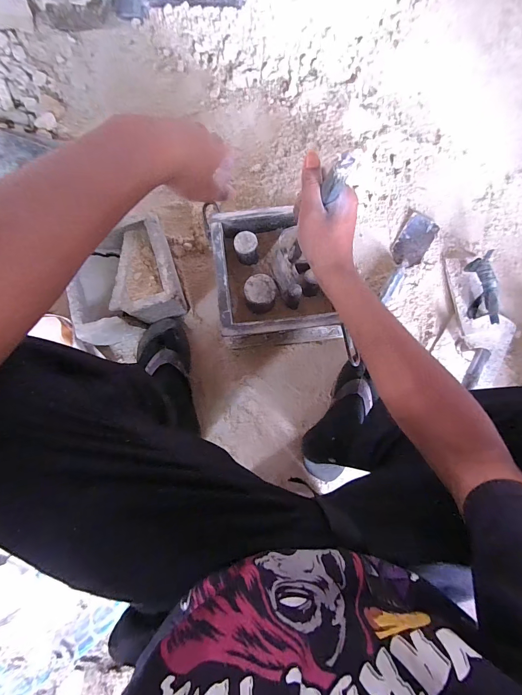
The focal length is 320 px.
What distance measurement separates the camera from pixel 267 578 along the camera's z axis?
0.258m

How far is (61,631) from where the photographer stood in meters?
0.606

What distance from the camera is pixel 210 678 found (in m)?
0.180

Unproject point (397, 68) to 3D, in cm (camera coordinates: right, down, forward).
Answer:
(33.0, -67.7, 79.1)

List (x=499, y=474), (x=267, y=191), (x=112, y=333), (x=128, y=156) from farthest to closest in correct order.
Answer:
(x=267, y=191)
(x=112, y=333)
(x=499, y=474)
(x=128, y=156)

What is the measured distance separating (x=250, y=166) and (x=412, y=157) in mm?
377

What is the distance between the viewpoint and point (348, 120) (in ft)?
2.387

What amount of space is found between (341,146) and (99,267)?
579 millimetres

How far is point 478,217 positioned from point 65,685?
1287 mm

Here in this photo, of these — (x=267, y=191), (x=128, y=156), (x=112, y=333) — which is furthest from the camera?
(x=267, y=191)

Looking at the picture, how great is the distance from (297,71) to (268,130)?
150 mm

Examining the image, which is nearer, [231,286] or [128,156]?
[128,156]

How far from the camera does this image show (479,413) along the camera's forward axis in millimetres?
324

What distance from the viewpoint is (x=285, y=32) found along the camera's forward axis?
2.455ft

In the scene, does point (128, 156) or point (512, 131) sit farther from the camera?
point (512, 131)

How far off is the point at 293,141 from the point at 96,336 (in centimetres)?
61.1

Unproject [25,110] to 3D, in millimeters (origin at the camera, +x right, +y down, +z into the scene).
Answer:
(-534, -540, 748)

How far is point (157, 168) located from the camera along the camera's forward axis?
0.274 m

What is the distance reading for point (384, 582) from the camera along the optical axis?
280 mm

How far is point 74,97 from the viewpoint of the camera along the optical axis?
0.779 meters

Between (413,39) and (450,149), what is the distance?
296 mm

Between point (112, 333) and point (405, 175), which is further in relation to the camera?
point (405, 175)

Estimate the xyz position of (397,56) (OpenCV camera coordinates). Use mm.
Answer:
(332, -707, 793)
